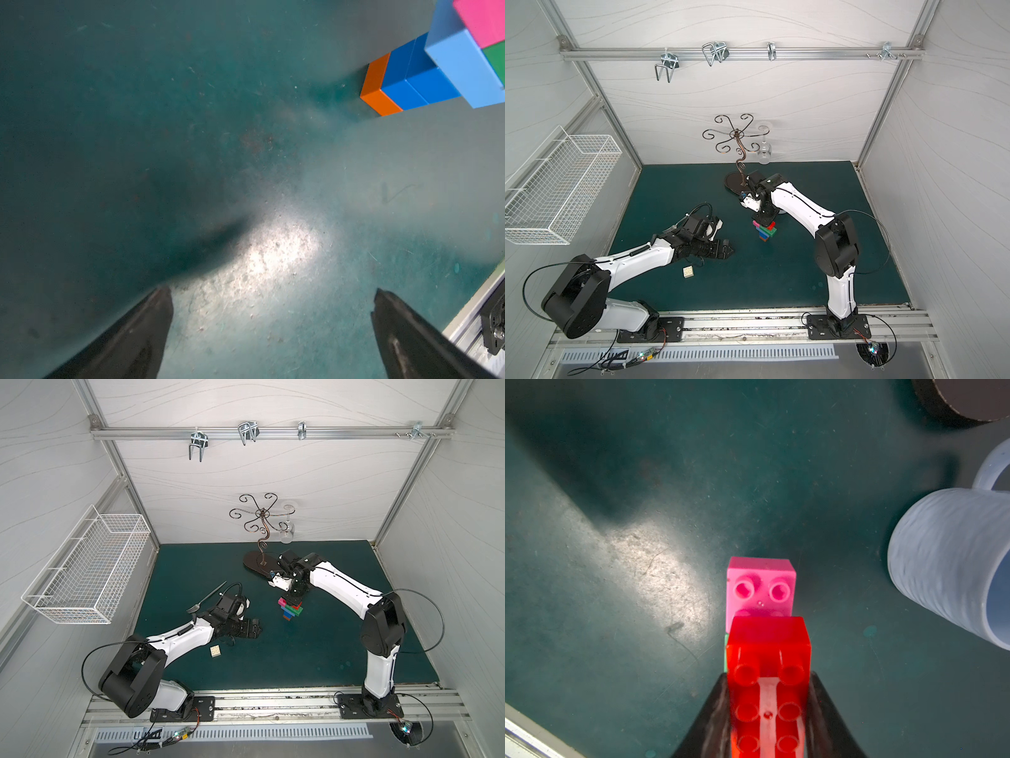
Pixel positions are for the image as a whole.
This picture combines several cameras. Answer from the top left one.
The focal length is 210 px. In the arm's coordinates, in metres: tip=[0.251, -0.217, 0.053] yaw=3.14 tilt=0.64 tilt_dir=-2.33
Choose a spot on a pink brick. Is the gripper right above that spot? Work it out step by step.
Pink brick: pixel (494, 19)
Going straight down, the gripper lands at: (243, 269)
Offset right in the image ≈ 0.076 m
Offset up in the image ≈ 0.111 m
Image right, in the arm's axes = (cos(yaw), sin(yaw)) = (cos(3.14), sin(3.14)) = (-1.000, 0.002)
Image up, in the arm's axes = (-sin(yaw), cos(yaw)) = (-0.002, -1.000)
Move = offset right × image right + offset up × image up = 0.076 × (-1.000, 0.002) + 0.111 × (-0.002, -1.000) = (-0.076, -0.111) m
Target = tip + move = (0.251, -0.217) + (-0.076, -0.111) = (0.175, -0.328) m
Length of the move = √((-0.076)² + (-0.111)²) = 0.135 m
Lined up (within 0.02 m)? 0.135 ≥ 0.02, so no
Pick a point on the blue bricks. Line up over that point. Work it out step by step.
Blue bricks: pixel (413, 78)
Going straight down, the gripper lands at: (243, 269)
Offset right in the image ≈ 0.100 m
Offset up in the image ≈ 0.112 m
Image right, in the arm's axes = (cos(yaw), sin(yaw)) = (cos(3.14), sin(3.14)) = (-1.000, 0.002)
Image up, in the arm's axes = (-sin(yaw), cos(yaw)) = (-0.002, -1.000)
Move = offset right × image right + offset up × image up = 0.100 × (-1.000, 0.002) + 0.112 × (-0.002, -1.000) = (-0.100, -0.112) m
Target = tip + move = (0.251, -0.217) + (-0.100, -0.112) = (0.151, -0.329) m
Length of the move = √((-0.100)² + (-0.112)²) = 0.150 m
Lined up already (within 0.02 m)? 0.150 ≥ 0.02, so no
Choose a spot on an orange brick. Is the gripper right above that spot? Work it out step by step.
Orange brick: pixel (377, 89)
Going straight down, the gripper lands at: (243, 269)
Offset right in the image ≈ 0.098 m
Offset up in the image ≈ 0.114 m
Image right, in the arm's axes = (cos(yaw), sin(yaw)) = (cos(3.14), sin(3.14)) = (-1.000, 0.002)
Image up, in the arm's axes = (-sin(yaw), cos(yaw)) = (-0.002, -1.000)
Move = offset right × image right + offset up × image up = 0.098 × (-1.000, 0.002) + 0.114 × (-0.002, -1.000) = (-0.098, -0.114) m
Target = tip + move = (0.251, -0.217) + (-0.098, -0.114) = (0.153, -0.331) m
Length of the move = √((-0.098)² + (-0.114)²) = 0.150 m
Lined up (within 0.02 m)? 0.150 ≥ 0.02, so no
